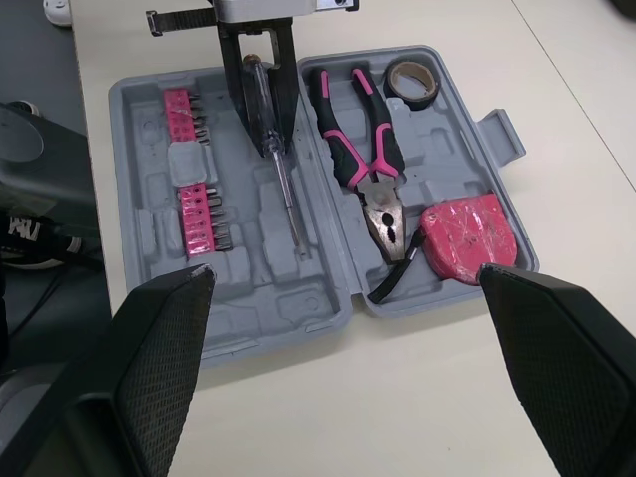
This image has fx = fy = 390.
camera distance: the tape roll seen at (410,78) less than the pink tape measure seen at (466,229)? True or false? false
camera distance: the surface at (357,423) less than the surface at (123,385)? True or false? false
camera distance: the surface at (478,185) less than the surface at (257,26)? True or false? false
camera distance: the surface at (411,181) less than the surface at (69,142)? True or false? true
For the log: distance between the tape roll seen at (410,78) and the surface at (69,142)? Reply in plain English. From the tape roll seen at (410,78) to the surface at (69,142) it is 0.329 m.
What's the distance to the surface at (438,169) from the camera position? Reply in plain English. The scene depth at the surface at (438,169) is 0.278 m.
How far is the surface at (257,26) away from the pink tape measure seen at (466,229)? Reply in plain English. The 3D distance between the surface at (257,26) and the pink tape measure seen at (466,229) comes to 0.172 m.
